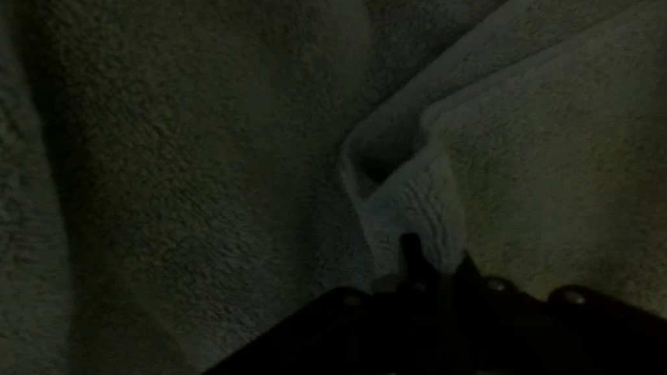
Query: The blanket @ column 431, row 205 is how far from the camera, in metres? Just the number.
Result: 0.159
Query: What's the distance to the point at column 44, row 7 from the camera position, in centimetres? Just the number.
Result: 14.1
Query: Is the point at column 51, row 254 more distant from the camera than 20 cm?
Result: No.
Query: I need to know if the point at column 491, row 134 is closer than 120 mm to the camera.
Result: No.
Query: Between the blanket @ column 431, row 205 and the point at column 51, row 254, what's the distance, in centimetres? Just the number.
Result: 11.4
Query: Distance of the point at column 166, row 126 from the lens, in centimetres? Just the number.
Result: 16.2
